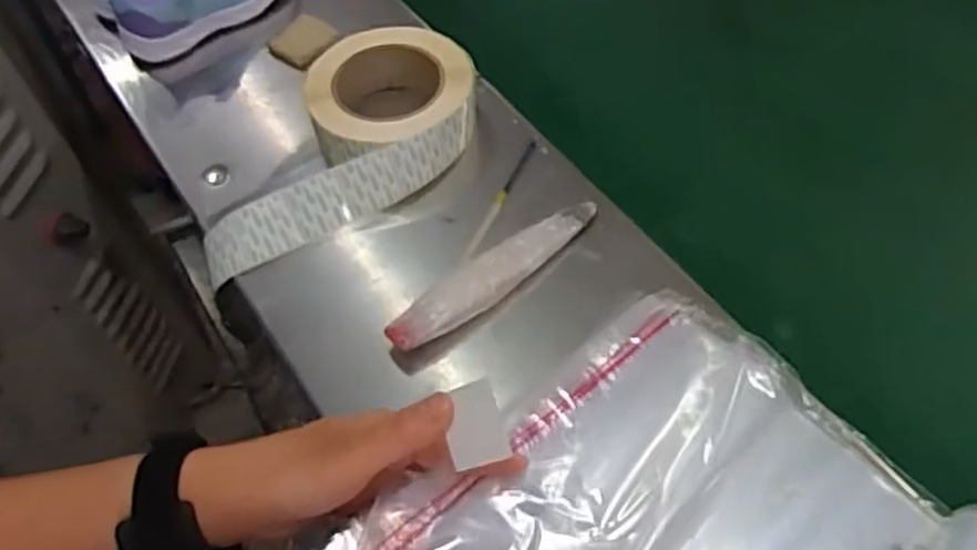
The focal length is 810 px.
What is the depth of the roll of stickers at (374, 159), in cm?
56.7
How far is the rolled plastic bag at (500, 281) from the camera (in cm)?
51.7
